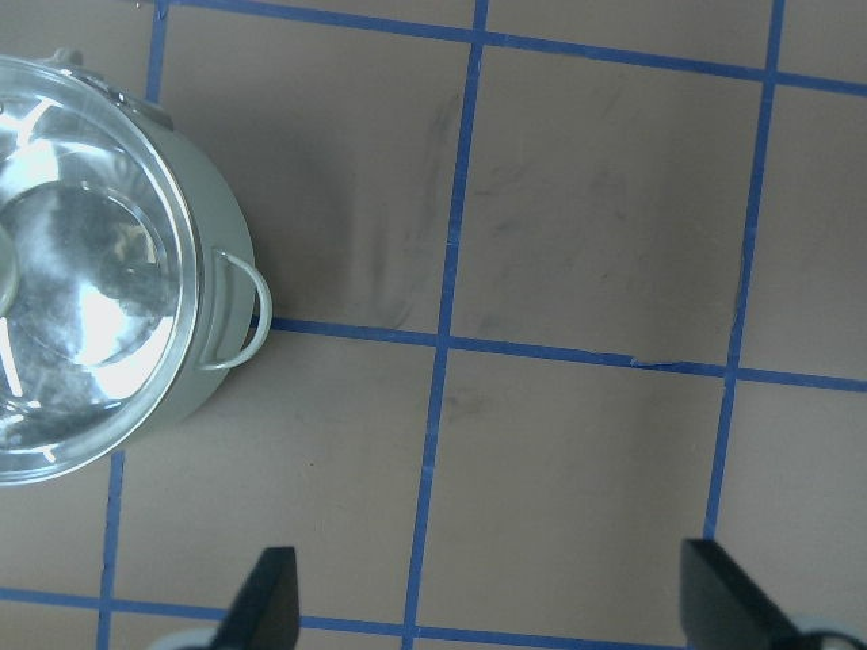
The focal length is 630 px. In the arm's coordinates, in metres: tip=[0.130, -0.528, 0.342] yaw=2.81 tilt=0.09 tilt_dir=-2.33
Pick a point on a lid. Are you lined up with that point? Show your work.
Lid: pixel (98, 243)
Spot straight below the gripper: (437, 395)
Offset right in the picture ≈ -0.227 m
Offset up in the picture ≈ 0.114 m
Picture right, in the arm's axes = (cos(yaw), sin(yaw)) = (cos(2.81), sin(2.81)) = (-0.946, 0.326)
Picture up, in the arm's axes = (-sin(yaw), cos(yaw)) = (-0.326, -0.946)
Move = offset right * picture right + offset up * picture up = -0.227 * (-0.946, 0.326) + 0.114 * (-0.326, -0.946) = (0.178, -0.182) m
New position = tip + move = (0.130, -0.528) + (0.178, -0.182) = (0.308, -0.710) m
Distance to move = sqrt(0.178^2 + (-0.182)^2) = 0.255 m
Lined up (within 0.02 m)? 0.255 >= 0.02, so no
